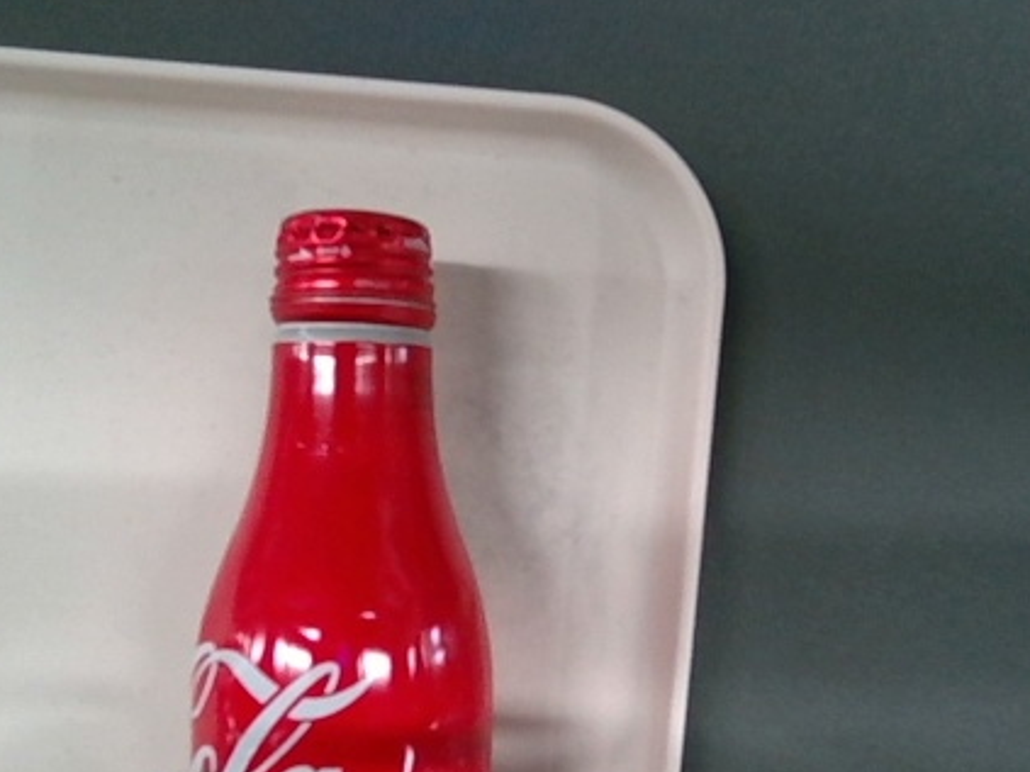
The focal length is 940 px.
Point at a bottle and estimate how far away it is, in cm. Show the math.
Position in the image: (339, 692)
Edges: (200, 633), (488, 633)
Apparent size = 488 − 200 = 288 px
True size ≈ 4.6 cm
Depth = focal length × true size ÷ apparent size = 940 × 4.6 ÷ 288 = 15.0 cm
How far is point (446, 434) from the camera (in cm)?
19.5
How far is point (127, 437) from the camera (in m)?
0.19
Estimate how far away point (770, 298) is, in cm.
19.7
